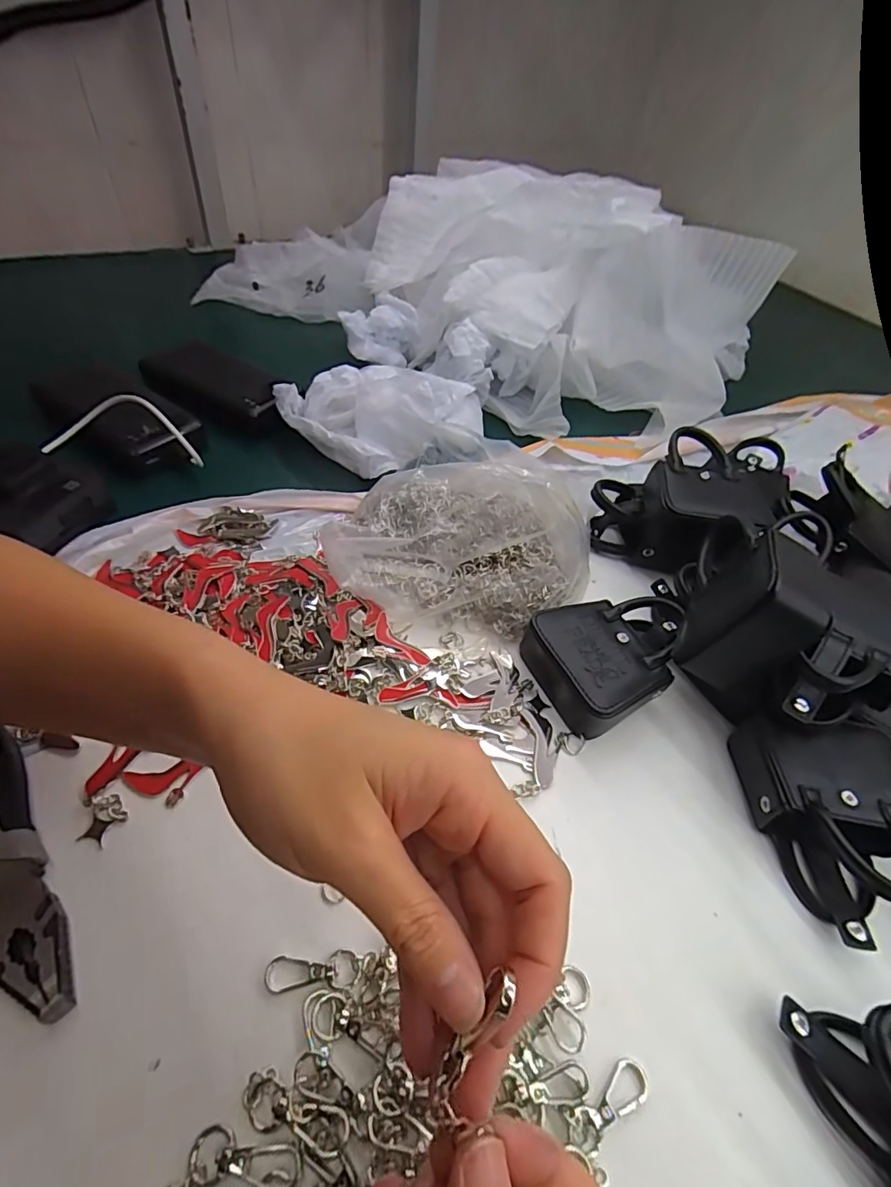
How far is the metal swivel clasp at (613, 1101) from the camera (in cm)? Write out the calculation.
Endpoints: (641, 1066), (580, 1150)
True span ≈ 4.0 cm
Span in the image = √((641 - 580)² + (1150 - 1066)²) = 104 px
Focal length ≈ 530 px
Distance = focal length × true span / span in the image = 530 × 4.0 / 104 = 20.4 cm
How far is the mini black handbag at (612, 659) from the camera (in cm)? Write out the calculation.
Endpoints: (519, 649), (674, 649)
True span ≈ 9.8 cm
Span in the image = 674 - 519 = 155 px
Distance = focal length × true span / span in the image = 530 × 9.8 / 155 = 33.5 cm
